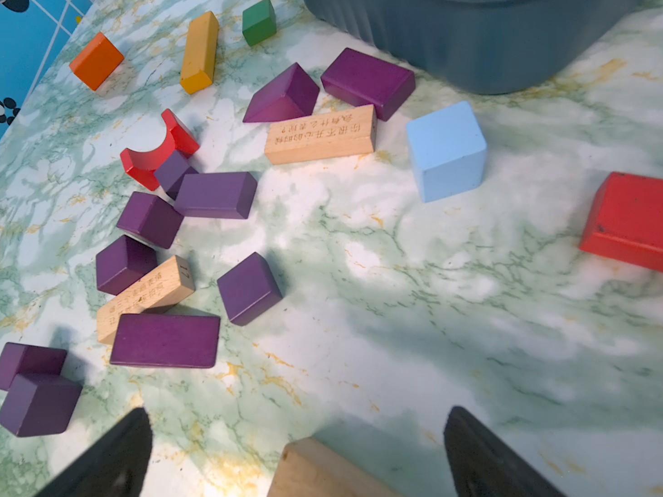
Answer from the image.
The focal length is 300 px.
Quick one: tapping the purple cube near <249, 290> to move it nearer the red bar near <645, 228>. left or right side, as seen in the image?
left

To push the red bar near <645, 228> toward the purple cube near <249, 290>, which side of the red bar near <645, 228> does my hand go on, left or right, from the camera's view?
right

